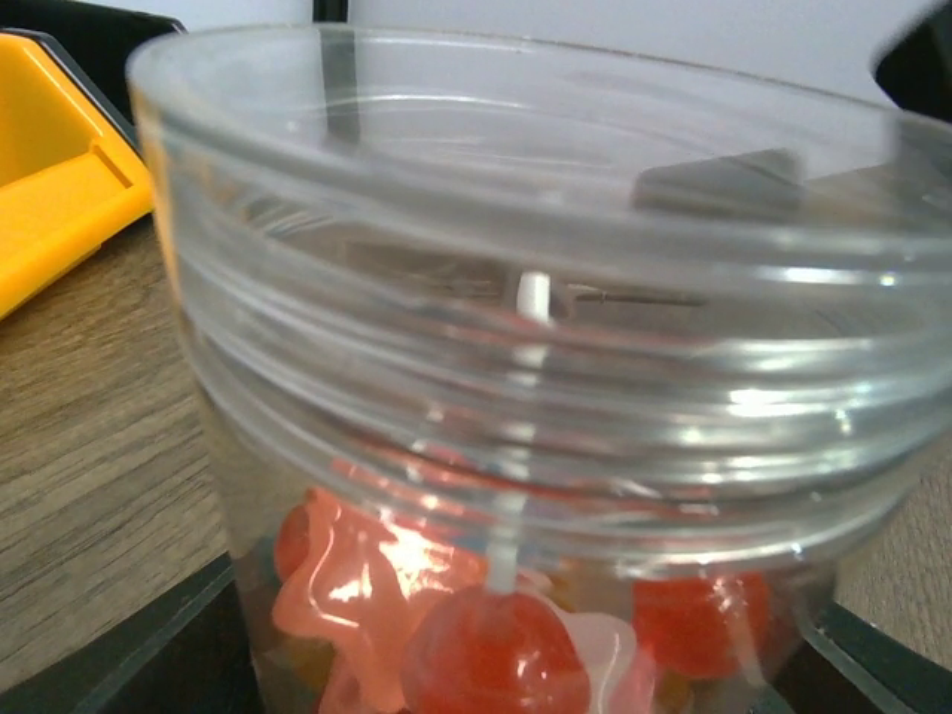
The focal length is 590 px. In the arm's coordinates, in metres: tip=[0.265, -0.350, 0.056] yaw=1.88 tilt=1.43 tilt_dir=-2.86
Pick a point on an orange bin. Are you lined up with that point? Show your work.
Orange bin: at (75, 177)
Where the gripper would land if lowered straight down: below the picture
Offset right in the picture ≈ -0.149 m
Offset up in the picture ≈ 0.151 m
Picture right, in the arm's axes = (cos(yaw), sin(yaw)) = (cos(1.88), sin(1.88)) = (-0.304, 0.953)
Picture up, in the arm's axes = (-sin(yaw), cos(yaw)) = (-0.953, -0.304)
Move = offset right · picture right + offset up · picture up = -0.149 · (-0.304, 0.953) + 0.151 · (-0.953, -0.304) = (-0.099, -0.188) m
Goal = tip + move = (0.265, -0.350) + (-0.099, -0.188) = (0.166, -0.538) m
Distance to move = √((-0.099)² + (-0.188)²) = 0.212 m
Lined up (within 0.02 m)? 0.212 ≥ 0.02, so no
